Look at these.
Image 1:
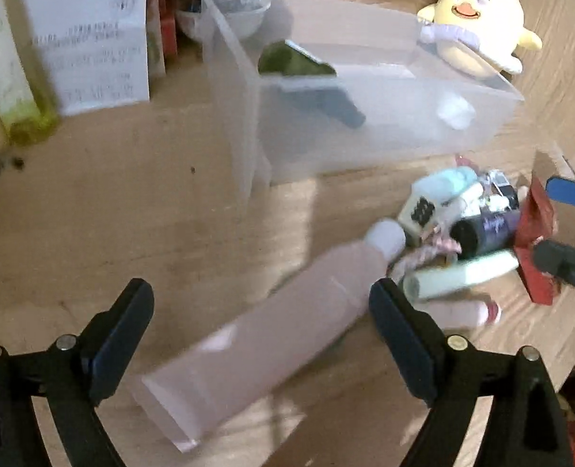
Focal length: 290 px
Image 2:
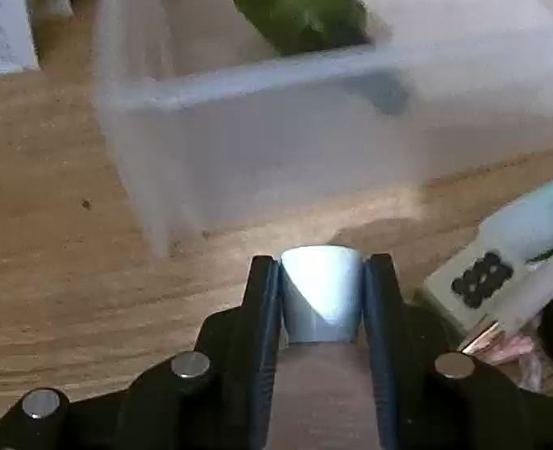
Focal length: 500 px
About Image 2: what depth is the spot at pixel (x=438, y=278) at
about 15.4 cm
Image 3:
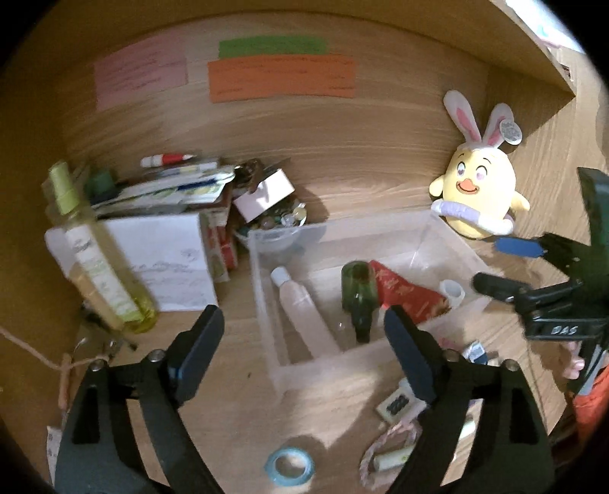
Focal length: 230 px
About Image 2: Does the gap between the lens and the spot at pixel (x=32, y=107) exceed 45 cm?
no
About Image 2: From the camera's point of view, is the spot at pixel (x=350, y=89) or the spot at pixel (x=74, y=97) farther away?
the spot at pixel (x=74, y=97)
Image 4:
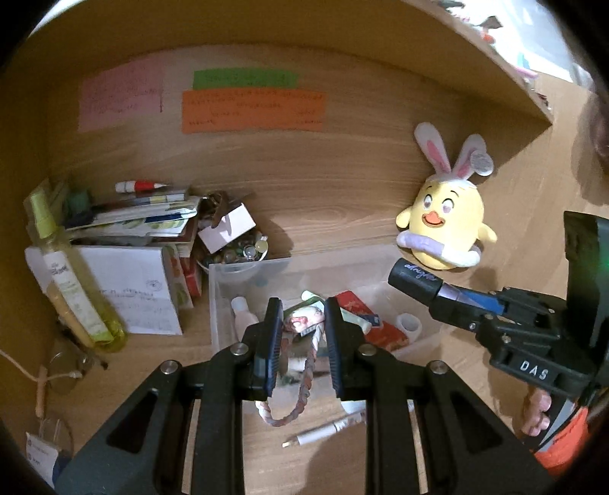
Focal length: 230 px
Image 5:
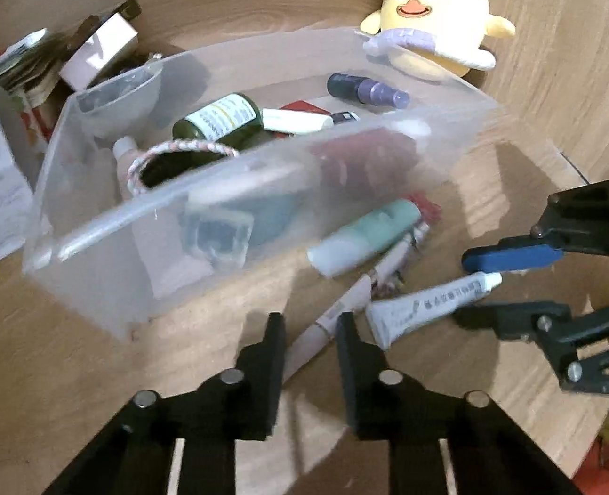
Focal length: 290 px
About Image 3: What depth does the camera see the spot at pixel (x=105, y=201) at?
about 19.4 cm
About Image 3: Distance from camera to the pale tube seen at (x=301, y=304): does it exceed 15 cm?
yes
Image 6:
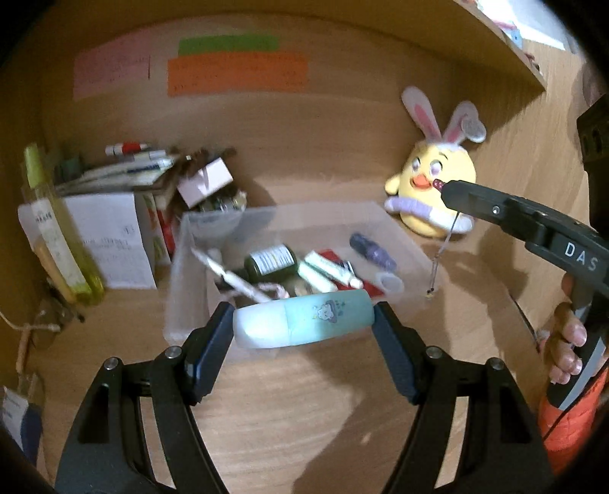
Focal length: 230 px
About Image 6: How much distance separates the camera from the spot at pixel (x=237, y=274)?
about 24.5 cm
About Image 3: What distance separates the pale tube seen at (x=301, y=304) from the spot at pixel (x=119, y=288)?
about 20.4 cm
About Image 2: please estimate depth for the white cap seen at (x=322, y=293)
about 11.4 cm
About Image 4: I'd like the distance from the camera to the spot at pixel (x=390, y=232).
about 49.6 cm
